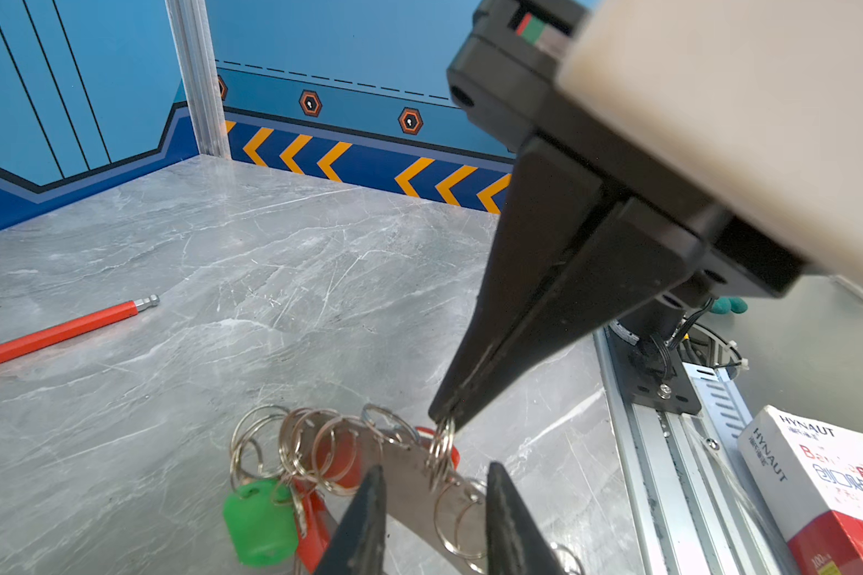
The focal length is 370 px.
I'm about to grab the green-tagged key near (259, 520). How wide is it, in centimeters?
2.4 centimeters
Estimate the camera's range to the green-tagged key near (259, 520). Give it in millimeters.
132 millimeters
